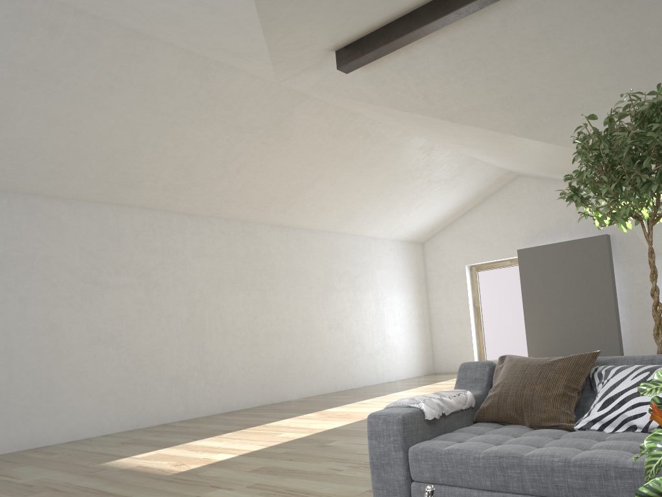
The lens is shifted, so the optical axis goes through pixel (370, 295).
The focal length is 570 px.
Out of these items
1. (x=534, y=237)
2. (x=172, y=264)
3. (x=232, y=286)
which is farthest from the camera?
(x=534, y=237)

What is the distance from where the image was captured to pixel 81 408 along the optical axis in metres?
6.54

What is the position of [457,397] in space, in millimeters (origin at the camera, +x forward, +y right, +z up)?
(2771, 418, -487)

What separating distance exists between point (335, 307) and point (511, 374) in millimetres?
7326

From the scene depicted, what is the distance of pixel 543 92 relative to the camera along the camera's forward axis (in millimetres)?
5735

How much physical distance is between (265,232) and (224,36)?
15.0ft

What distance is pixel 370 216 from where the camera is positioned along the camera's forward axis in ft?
33.2

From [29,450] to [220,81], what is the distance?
4.31 metres

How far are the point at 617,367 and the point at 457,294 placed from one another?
30.4ft

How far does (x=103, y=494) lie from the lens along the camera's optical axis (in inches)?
147

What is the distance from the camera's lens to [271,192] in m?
8.19

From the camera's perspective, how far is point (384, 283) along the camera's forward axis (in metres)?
11.1

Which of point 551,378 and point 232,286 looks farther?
point 232,286

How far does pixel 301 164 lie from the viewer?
7.81 meters

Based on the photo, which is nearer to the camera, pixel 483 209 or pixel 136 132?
pixel 136 132

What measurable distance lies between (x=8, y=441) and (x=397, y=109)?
5.40 m

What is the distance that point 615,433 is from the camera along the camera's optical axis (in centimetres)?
228

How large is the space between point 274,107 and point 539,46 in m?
2.96

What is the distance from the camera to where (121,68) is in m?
5.29

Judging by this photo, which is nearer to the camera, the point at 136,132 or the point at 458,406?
the point at 458,406

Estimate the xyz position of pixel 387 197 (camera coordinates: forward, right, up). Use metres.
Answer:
(9.67, 0.28, 1.67)

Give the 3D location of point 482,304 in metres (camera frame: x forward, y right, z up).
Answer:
(11.61, 2.26, -0.17)

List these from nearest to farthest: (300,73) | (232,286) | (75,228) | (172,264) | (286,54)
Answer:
1. (286,54)
2. (300,73)
3. (75,228)
4. (172,264)
5. (232,286)
